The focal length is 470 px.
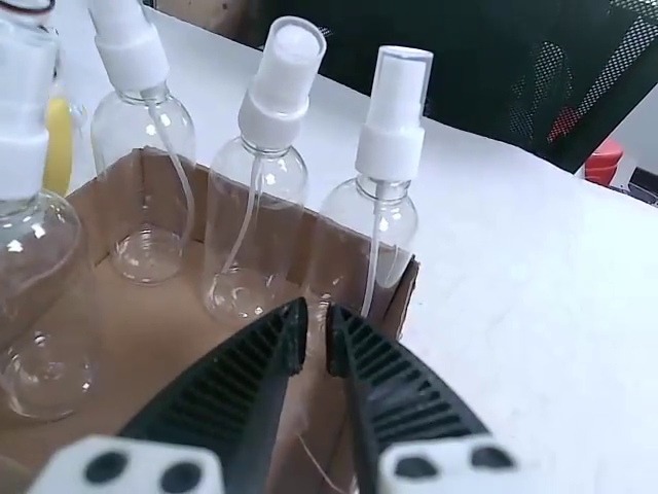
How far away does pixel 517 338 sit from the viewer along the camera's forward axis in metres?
0.27

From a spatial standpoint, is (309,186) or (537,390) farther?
(309,186)

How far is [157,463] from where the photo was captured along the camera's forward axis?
7.2 cm

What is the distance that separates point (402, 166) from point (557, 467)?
168 mm

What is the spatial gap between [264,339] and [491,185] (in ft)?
1.03

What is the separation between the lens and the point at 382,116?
155mm

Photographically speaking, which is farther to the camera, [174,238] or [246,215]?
[174,238]

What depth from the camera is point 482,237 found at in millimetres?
333

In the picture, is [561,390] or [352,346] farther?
[561,390]

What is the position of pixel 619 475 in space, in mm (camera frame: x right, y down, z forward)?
(144, 113, 225)

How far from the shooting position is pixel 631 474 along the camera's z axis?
0.23 m

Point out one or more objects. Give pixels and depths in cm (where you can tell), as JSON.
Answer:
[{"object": "dark chair", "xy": [535, 72]}, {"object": "box", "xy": [155, 310], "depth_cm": 23.8}]

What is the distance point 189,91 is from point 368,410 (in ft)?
1.19

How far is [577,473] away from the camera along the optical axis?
0.729 feet

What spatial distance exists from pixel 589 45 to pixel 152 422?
1.584 ft

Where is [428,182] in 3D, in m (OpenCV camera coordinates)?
(0.082, -0.047, 0.367)

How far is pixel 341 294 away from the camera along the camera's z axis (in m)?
0.21

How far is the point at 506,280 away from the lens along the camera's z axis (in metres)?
0.31
